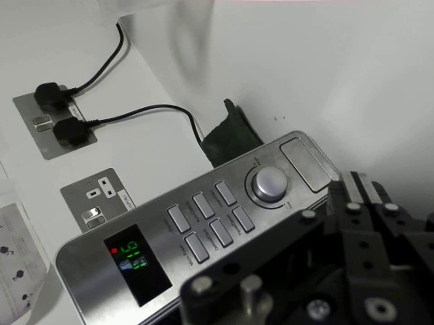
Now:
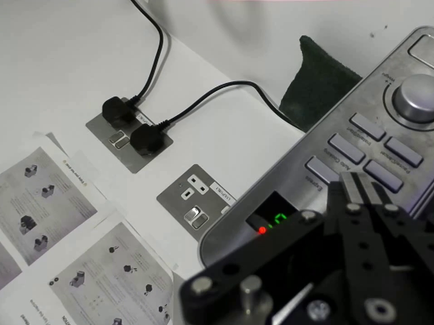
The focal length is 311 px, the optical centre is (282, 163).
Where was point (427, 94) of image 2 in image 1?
[274, 183]
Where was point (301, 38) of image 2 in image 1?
[225, 100]
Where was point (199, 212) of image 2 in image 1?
[97, 214]
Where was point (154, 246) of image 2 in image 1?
[41, 235]
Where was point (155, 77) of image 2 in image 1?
[102, 76]
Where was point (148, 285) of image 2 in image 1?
[20, 271]
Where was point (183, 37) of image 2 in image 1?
[142, 50]
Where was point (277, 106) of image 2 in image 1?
[201, 140]
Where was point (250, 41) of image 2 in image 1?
[194, 81]
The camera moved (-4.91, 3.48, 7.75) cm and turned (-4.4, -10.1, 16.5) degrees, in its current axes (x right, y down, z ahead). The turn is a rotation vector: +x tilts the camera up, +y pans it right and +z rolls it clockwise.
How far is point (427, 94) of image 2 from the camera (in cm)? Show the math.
Same point in image 1: (274, 183)
Lens distortion: small
Without the rotation = (274, 183) rotated by (4.4, 10.1, -16.5) degrees = (331, 153)
Disparity in x = 331 − 427 = -96 px
Pixels from centre = 331 − 282 = 49 px
Depth = (focal length × move right − pixels from centre × move ahead) / disparity = (311 × (-4.91) − 49 × 7.75) / (-96) = (-1527.01 − 379.75) / (-96) = -1906.76 / (-96) = 19.9 cm
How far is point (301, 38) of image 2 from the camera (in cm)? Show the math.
Same point in image 1: (225, 100)
Lens distortion: small
Without the rotation = (225, 100) rotated by (4.4, 10.1, -16.5) degrees = (260, 88)
Disparity in y = 88 − 38 = 50 px
Pixels from centre = 88 − 163 = -75 px
Depth = (focal length × move down − pixels from centre × move ahead) / disparity = (311 × 3.48 − (-75) × 7.75) / 50 = (1082.28 − (-581.25)) / 50 = 1663.53 / 50 = 33.3 cm
